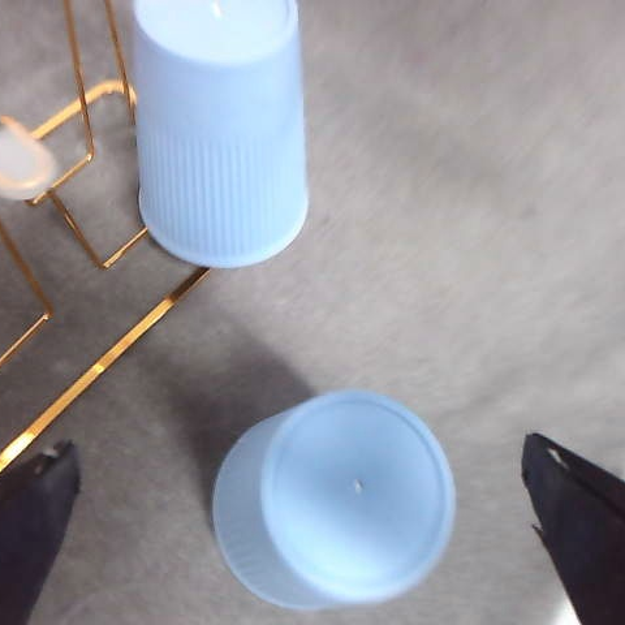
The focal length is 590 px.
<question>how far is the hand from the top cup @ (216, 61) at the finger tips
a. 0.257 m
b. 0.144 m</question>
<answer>b</answer>
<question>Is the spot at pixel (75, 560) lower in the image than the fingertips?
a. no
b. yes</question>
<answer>b</answer>
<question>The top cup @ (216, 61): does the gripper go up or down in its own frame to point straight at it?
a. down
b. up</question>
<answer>b</answer>
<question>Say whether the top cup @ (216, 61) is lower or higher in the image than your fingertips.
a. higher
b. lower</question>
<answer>a</answer>
